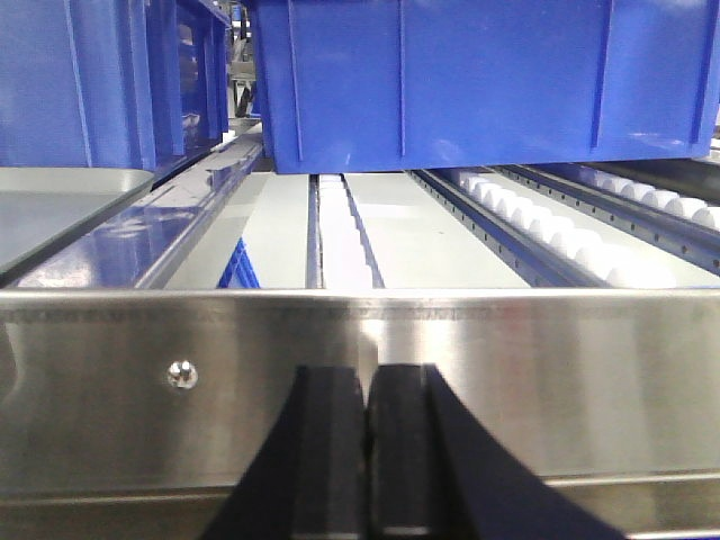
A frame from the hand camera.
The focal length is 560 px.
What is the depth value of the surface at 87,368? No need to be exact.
0.16 m

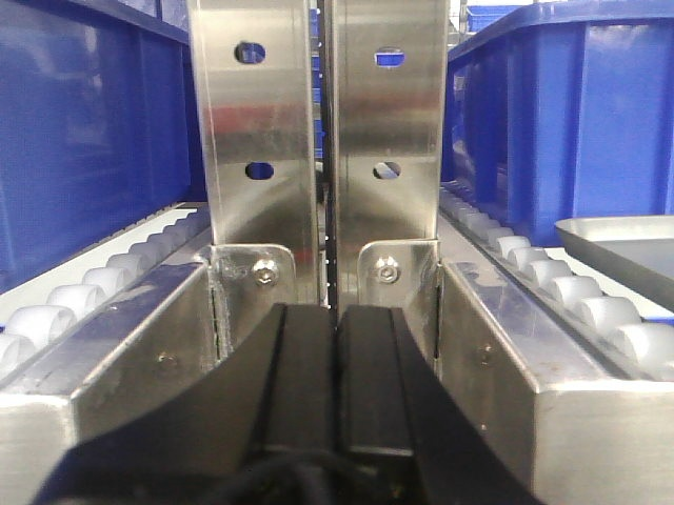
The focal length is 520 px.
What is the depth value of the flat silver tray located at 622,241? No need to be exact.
0.36 m

